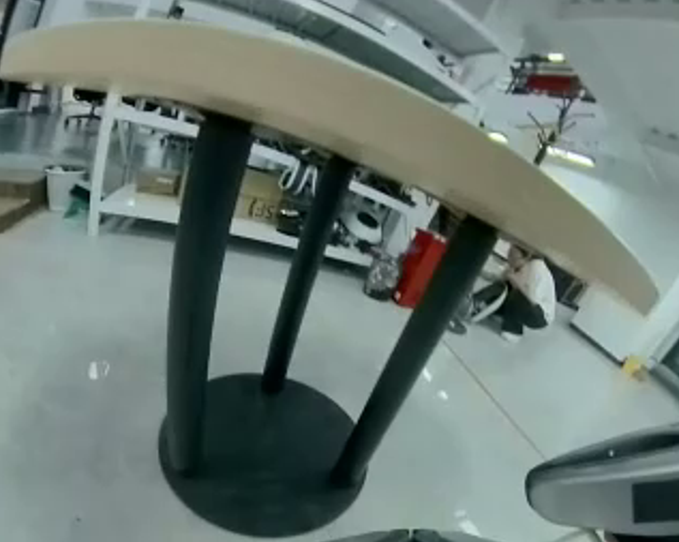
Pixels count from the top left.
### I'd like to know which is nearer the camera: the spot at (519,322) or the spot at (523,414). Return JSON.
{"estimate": "spot at (523,414)"}

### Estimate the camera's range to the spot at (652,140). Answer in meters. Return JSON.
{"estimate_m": 2.93}

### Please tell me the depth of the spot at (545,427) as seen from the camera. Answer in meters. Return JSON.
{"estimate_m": 1.34}

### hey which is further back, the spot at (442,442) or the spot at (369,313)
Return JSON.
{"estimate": "spot at (369,313)"}

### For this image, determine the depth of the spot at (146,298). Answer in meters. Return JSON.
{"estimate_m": 1.31}

